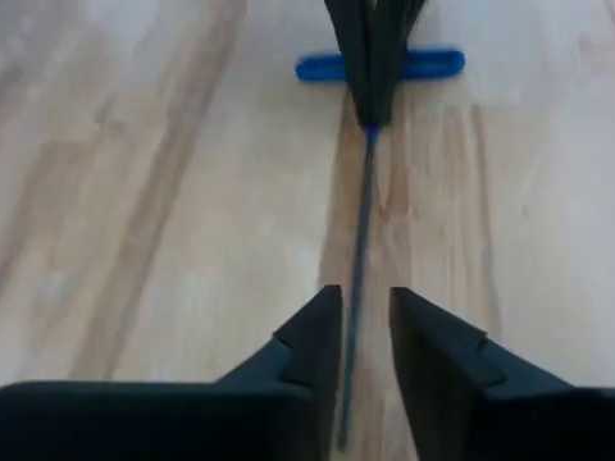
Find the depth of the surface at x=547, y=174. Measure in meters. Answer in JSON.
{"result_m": 0.150}
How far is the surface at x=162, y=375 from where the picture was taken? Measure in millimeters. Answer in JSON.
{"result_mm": 145}
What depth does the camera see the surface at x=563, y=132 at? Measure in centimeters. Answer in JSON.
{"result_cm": 15.8}
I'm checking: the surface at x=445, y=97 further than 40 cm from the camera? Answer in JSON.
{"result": false}
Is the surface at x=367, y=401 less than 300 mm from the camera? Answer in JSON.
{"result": true}
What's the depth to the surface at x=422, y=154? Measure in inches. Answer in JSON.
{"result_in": 6.6}
